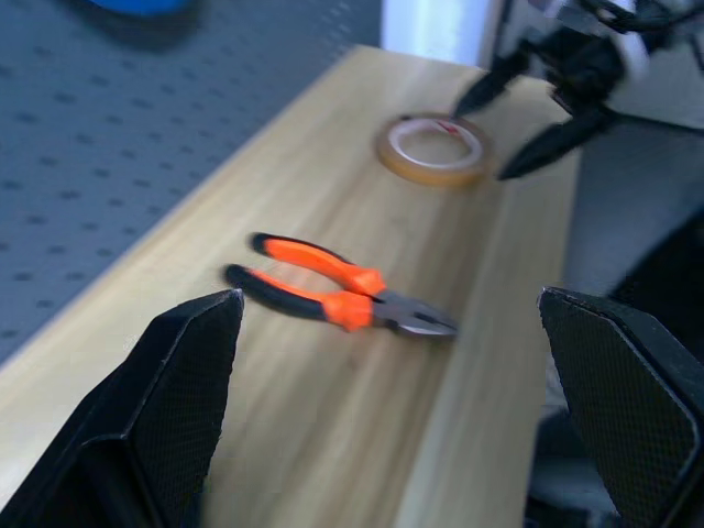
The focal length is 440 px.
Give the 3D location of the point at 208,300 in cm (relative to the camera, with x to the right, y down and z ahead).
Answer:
(-2.9, 0.7, 8.9)

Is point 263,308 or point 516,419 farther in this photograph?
point 263,308

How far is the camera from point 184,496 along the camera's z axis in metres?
0.07

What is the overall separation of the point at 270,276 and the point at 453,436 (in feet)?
0.51

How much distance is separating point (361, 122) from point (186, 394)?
40.2 cm

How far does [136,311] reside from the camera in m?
0.28

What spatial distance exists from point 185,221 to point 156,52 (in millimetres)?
119

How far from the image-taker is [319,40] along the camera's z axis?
1.543 feet

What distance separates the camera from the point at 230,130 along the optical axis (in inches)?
14.83

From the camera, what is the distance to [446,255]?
0.31 meters

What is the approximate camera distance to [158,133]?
305mm

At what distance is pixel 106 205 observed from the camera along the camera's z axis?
28.3 centimetres

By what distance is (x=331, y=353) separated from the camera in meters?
0.26

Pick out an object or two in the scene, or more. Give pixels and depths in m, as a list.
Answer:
- pliers (337, 294): 0.264 m
- tape (435, 149): 0.403 m

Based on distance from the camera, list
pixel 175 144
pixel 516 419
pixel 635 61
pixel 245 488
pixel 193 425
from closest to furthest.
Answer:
pixel 193 425 < pixel 245 488 < pixel 516 419 < pixel 635 61 < pixel 175 144

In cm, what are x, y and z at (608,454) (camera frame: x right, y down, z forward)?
(4.5, 3.3, 7.3)

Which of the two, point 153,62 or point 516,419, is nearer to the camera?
point 516,419

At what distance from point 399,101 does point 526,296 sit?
276mm
